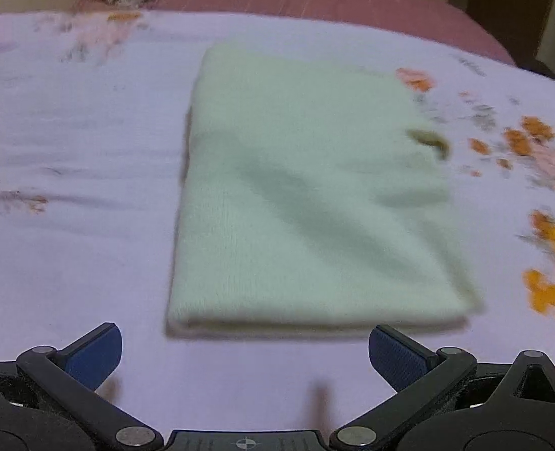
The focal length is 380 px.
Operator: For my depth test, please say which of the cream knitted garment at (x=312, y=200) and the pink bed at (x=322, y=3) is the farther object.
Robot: From the camera's viewpoint, the farther of the cream knitted garment at (x=312, y=200) and the pink bed at (x=322, y=3) is the pink bed.
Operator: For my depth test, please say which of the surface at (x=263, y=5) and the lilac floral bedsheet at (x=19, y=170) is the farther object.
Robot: From the camera's viewpoint, the farther of the surface at (x=263, y=5) and the lilac floral bedsheet at (x=19, y=170) is the surface at (x=263, y=5).
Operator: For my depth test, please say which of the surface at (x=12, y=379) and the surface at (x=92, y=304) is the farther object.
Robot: From the camera's viewpoint, the farther of the surface at (x=12, y=379) and the surface at (x=92, y=304) is the surface at (x=92, y=304).
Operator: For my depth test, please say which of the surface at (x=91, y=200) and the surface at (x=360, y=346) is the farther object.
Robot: From the camera's viewpoint, the farther of the surface at (x=91, y=200) and the surface at (x=360, y=346) is the surface at (x=91, y=200).
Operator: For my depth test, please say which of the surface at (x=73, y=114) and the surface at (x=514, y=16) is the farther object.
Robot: From the camera's viewpoint, the farther of the surface at (x=73, y=114) and the surface at (x=514, y=16) is the surface at (x=514, y=16).
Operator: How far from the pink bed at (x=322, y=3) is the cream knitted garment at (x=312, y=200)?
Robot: The distance of the cream knitted garment at (x=312, y=200) from the pink bed at (x=322, y=3) is about 157.4 cm.
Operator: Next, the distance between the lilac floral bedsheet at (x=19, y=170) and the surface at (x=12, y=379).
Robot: The direct distance between the lilac floral bedsheet at (x=19, y=170) and the surface at (x=12, y=379) works out to 27.7 cm.
